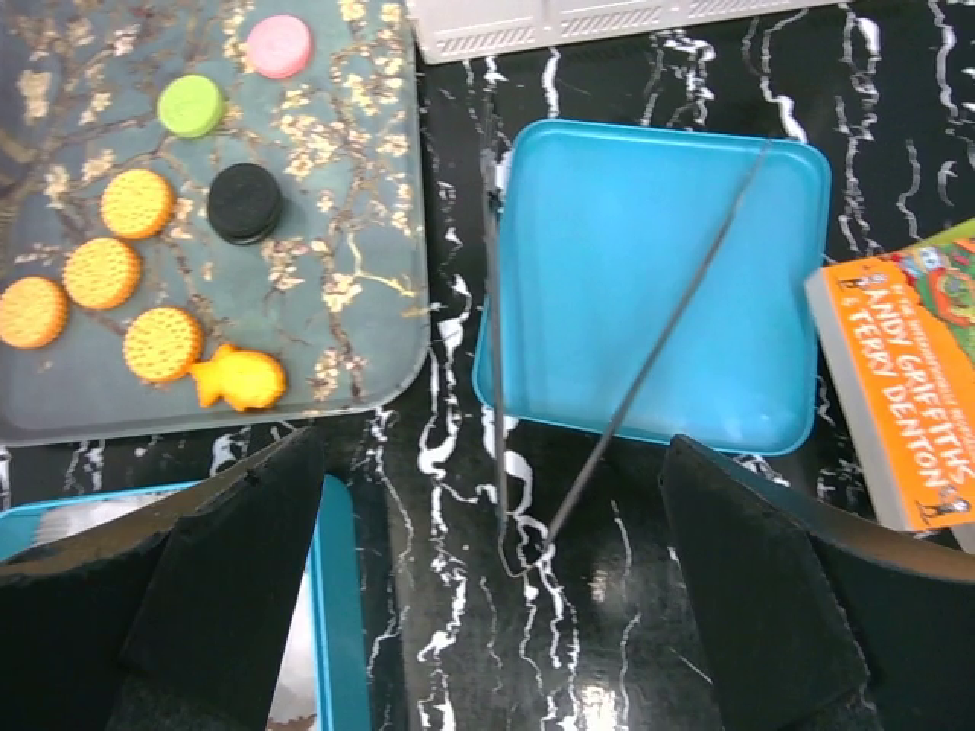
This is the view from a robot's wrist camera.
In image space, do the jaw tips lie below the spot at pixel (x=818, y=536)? No
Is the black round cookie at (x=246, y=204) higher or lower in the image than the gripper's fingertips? Higher
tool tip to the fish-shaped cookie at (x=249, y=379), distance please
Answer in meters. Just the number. 0.243
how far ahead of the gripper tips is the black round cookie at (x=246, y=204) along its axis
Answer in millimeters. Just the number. 229
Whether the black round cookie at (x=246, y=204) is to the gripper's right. No
